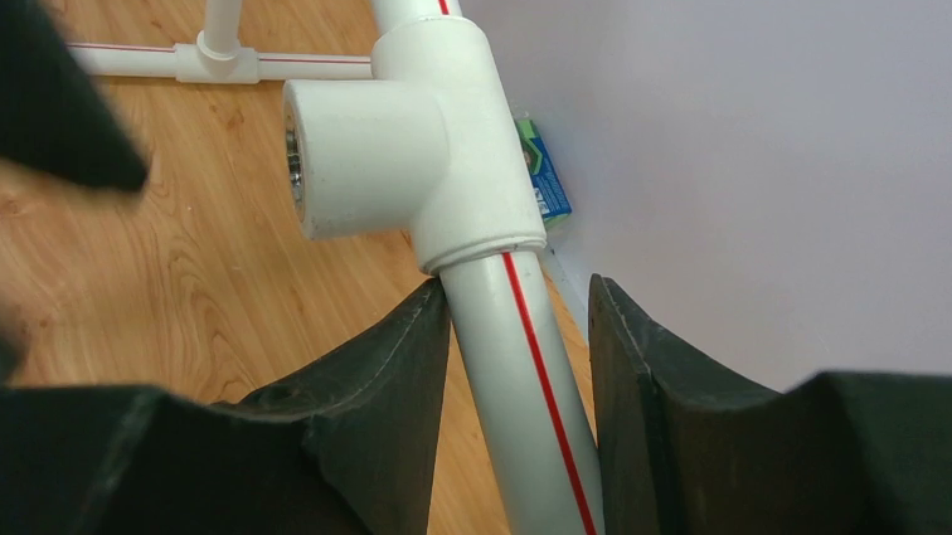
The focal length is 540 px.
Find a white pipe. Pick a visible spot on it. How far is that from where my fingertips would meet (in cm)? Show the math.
Where the fingertips would meet: at (495, 295), depth ~ 14.9 cm
White pipe: at (505, 355), depth ~ 12.1 cm
Ahead = object depth - fingertip depth = 12.1 - 14.9 = -2.8 cm
Right of the fingertips ~ 0.3 cm
Down from the fingertips ~ 1.0 cm
Distance = sqrt(ahead**2 + right**2 + down**2) = sqrt((-2.8)**2 + 0.3**2 + 1.0**2) = 3.0 cm
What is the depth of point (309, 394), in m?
0.073
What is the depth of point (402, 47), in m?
0.137
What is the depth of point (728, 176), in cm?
46.0
